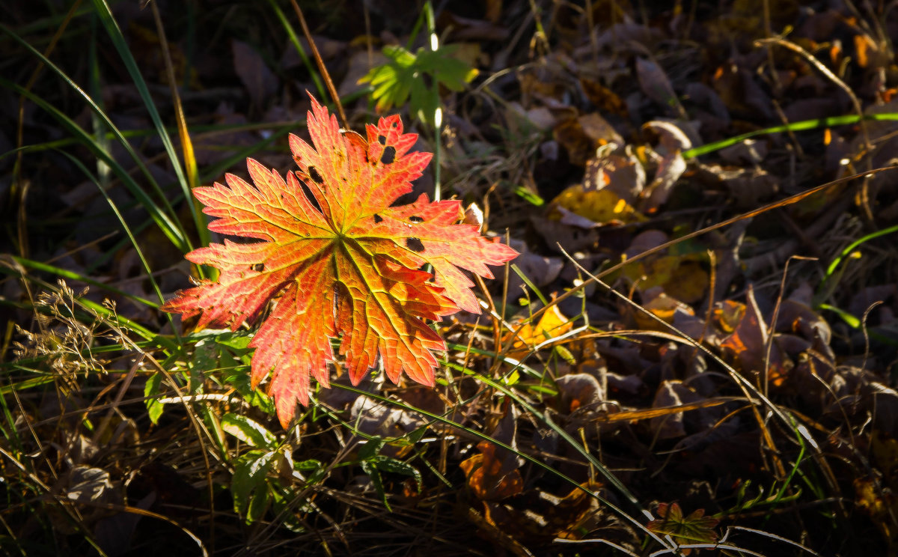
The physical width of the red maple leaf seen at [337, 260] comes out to 3.7 inches.
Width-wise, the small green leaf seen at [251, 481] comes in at 0.4 inches.
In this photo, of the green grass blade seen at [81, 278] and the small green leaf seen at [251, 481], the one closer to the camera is the small green leaf.
